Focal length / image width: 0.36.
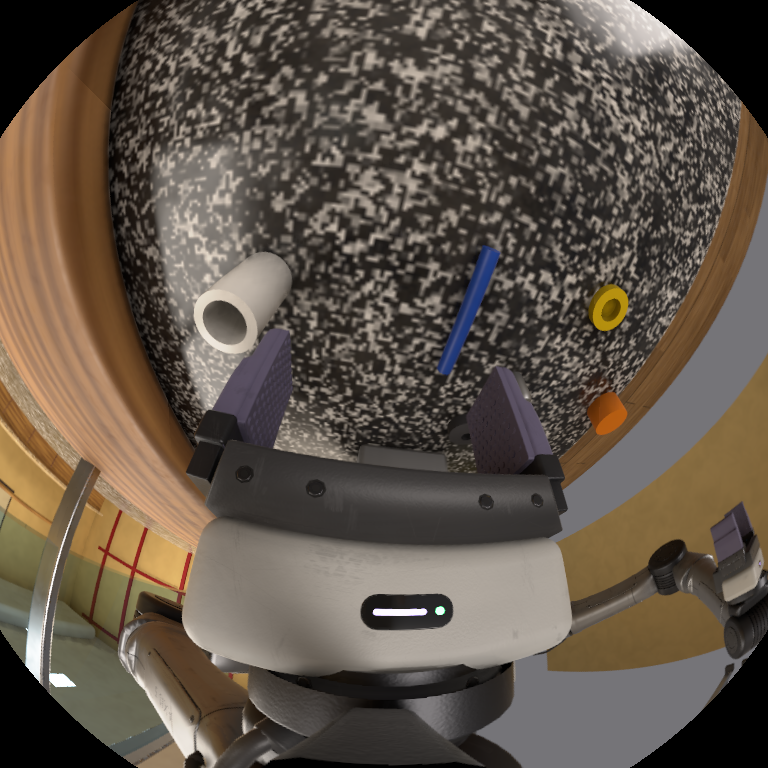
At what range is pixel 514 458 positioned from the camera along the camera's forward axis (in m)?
0.095

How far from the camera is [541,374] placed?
221mm

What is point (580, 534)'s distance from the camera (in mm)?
4371

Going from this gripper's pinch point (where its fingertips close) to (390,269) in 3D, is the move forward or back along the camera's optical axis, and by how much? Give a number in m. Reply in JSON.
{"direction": "forward", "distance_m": 0.034}

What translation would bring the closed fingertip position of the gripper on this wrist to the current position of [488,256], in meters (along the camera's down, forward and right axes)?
(-0.073, 0.013, 0.060)

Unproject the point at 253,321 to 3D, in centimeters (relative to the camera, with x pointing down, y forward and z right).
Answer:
(-3.1, 12.4, -6.5)

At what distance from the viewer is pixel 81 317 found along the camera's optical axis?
114 millimetres

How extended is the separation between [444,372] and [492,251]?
9.8 cm

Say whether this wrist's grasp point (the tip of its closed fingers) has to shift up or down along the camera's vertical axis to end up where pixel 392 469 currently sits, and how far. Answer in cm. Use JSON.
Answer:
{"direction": "down", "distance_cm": 2.4}

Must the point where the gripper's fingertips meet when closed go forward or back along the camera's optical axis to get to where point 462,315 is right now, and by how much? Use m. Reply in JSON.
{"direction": "forward", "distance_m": 0.044}

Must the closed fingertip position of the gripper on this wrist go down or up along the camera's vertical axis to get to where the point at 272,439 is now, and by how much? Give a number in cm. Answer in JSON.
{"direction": "down", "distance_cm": 2.6}

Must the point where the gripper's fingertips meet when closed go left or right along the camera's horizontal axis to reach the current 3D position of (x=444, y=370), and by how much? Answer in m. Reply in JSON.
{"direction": "right", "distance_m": 0.044}

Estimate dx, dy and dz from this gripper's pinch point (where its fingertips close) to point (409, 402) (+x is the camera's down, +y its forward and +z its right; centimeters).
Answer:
(2.0, 11.8, 2.1)

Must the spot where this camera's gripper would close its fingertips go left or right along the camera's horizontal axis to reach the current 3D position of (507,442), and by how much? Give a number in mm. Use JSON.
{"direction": "right", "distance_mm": 48}

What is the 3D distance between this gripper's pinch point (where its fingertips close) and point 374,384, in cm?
10.4

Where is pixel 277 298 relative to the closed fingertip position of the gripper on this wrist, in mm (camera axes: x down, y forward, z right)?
(-48, 18, -66)

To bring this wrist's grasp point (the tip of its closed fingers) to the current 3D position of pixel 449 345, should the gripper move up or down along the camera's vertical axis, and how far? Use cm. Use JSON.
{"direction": "up", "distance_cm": 2.5}

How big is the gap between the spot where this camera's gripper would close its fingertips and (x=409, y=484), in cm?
7.2
